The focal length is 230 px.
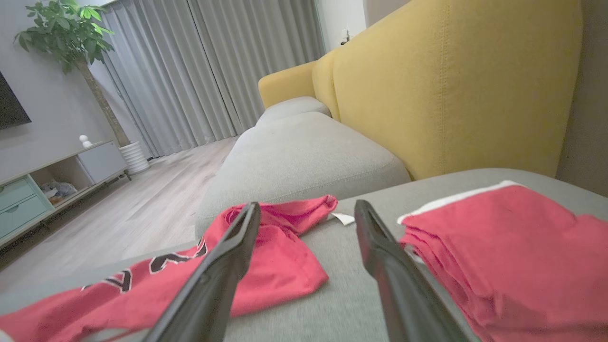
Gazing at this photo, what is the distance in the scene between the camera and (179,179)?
218.9 cm

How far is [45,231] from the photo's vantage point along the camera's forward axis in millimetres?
1840

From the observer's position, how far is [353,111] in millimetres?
1083

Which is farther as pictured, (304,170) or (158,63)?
(158,63)

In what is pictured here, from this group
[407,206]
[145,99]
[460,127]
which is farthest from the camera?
[145,99]

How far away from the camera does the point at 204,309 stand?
0.061m

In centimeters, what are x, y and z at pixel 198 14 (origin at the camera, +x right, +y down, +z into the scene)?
(-136.6, -226.7, 293.9)

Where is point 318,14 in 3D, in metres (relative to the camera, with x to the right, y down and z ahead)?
(0.178, -2.289, 2.995)

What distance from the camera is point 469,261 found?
6.80 inches

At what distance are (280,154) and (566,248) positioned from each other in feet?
2.078

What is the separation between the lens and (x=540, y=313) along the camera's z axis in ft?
0.455

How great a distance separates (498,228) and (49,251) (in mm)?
2269

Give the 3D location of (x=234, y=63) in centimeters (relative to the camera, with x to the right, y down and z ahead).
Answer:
(-96.8, -174.5, 321.2)

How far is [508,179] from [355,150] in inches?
13.62

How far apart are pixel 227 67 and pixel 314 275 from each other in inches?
143.77

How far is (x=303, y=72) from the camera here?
2489 mm

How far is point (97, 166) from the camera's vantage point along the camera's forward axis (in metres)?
2.258

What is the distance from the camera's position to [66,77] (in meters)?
2.451

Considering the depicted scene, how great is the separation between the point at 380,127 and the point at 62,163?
2807 mm

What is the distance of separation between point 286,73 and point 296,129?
189.0 cm

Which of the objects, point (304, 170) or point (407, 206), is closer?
point (407, 206)

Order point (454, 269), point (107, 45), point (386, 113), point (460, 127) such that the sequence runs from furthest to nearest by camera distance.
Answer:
1. point (107, 45)
2. point (386, 113)
3. point (460, 127)
4. point (454, 269)

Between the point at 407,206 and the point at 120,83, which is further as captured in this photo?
the point at 120,83
